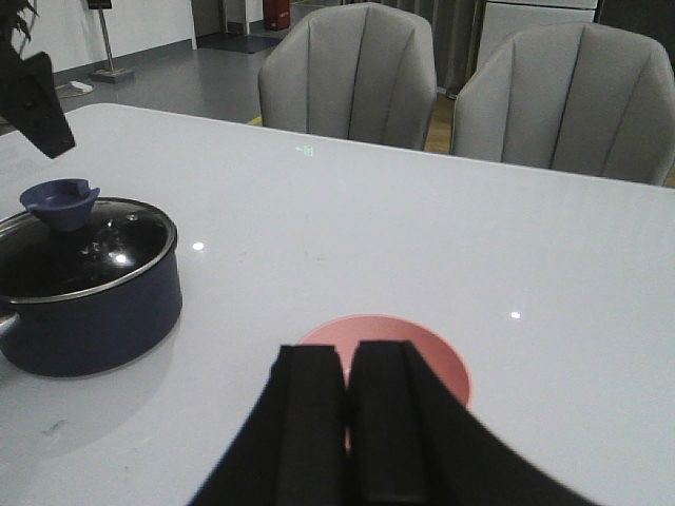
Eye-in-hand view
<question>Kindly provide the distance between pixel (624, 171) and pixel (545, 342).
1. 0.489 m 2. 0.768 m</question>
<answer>2</answer>
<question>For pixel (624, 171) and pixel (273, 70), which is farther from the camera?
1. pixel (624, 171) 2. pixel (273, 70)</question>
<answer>2</answer>
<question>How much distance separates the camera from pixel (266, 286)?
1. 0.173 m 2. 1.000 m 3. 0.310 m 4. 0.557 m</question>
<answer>4</answer>
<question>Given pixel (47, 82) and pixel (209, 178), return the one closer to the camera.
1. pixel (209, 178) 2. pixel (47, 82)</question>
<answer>2</answer>
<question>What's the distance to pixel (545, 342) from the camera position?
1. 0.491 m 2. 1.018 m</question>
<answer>1</answer>
